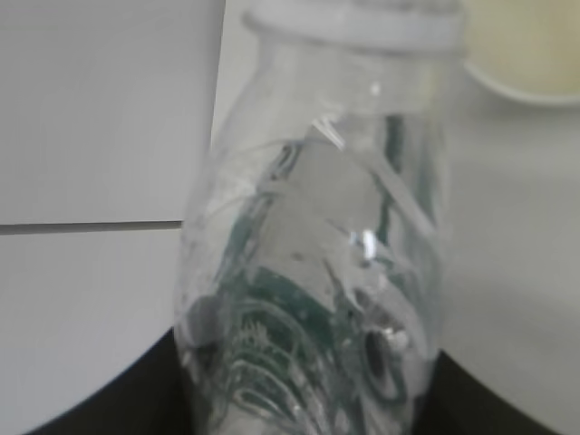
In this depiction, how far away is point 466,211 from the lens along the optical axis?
24.2cm

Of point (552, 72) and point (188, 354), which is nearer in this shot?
point (188, 354)

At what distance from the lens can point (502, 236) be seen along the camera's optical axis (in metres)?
0.228

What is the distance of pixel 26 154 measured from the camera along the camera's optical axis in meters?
0.341

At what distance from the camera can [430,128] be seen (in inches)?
10.50

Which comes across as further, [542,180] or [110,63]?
[110,63]

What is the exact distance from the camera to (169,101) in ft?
1.372

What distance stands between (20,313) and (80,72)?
19.8 centimetres

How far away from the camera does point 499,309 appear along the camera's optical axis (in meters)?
0.229

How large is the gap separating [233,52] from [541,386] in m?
0.344

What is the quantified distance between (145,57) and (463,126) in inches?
11.07

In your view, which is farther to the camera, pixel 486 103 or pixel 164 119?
pixel 164 119

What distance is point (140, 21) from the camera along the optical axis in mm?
387

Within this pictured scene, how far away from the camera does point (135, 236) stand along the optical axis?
1.368 feet

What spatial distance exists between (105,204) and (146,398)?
34.7 centimetres

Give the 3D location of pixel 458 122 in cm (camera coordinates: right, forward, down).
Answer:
(9.3, 24.7, -4.4)

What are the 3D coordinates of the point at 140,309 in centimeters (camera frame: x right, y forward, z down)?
(-14.6, 43.5, 10.4)
